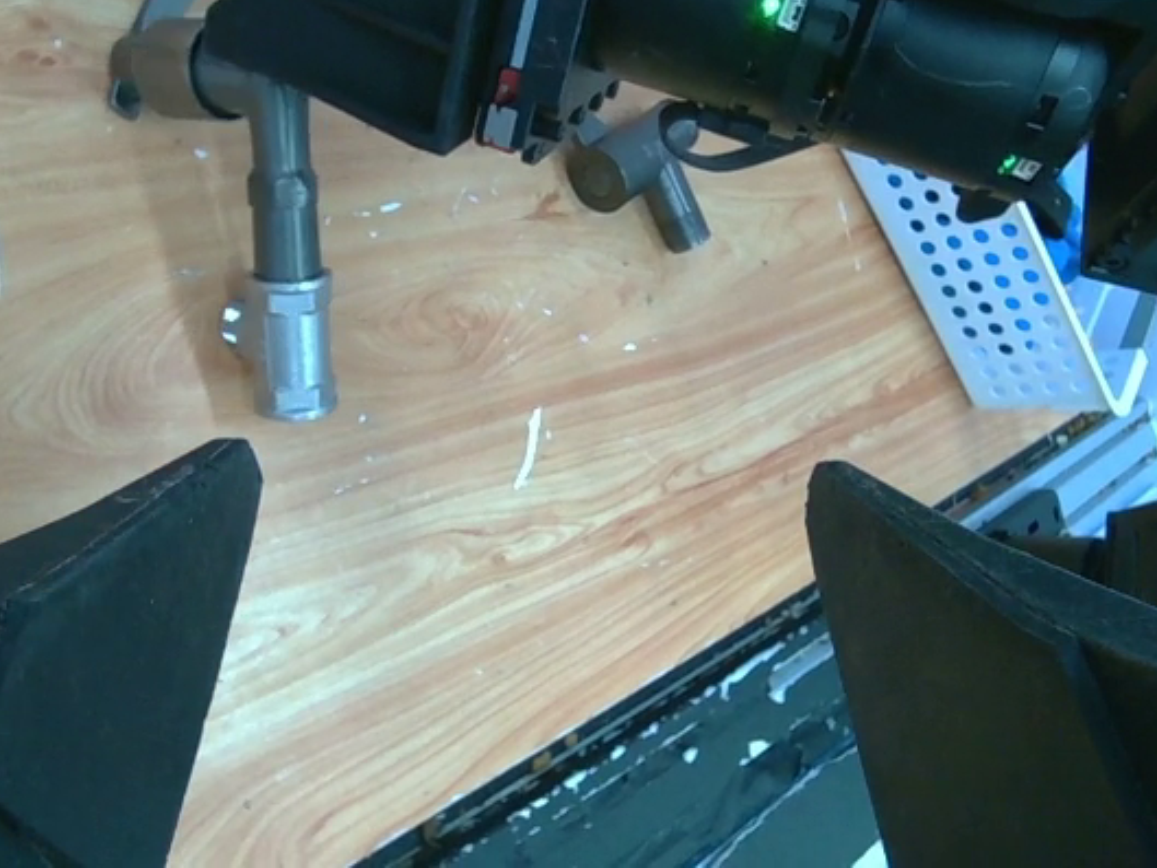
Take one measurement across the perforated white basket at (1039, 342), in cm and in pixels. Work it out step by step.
Physical size ≈ 18.1 cm
Edge pixels: (872, 208), (1131, 405)
Size in pixels = √((1131 - 872)² + (405 - 208)²) = 325 px
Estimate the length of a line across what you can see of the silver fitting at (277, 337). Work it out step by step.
Physical size ≈ 4.2 cm
Edge pixels: (275, 283), (281, 418)
Size in pixels = √((281 - 275)² + (418 - 283)²) = 135 px
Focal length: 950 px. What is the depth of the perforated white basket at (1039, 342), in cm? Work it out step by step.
Distance = focal length · physical size / size in pixels = 950 · 18.1 / 325 = 52.9 cm
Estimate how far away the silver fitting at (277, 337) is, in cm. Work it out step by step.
Distance = focal length · physical size / size in pixels = 950 · 4.2 / 135 = 29.6 cm
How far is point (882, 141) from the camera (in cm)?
20.6
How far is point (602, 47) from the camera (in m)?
0.212
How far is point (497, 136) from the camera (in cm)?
21.6
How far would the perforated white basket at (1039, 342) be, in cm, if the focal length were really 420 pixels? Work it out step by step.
Distance = focal length · physical size / size in pixels = 420 · 18.1 / 325 = 23.4 cm
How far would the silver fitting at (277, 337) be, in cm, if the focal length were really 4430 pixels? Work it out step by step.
Distance = focal length · physical size / size in pixels = 4430 · 4.2 / 135 = 137.8 cm
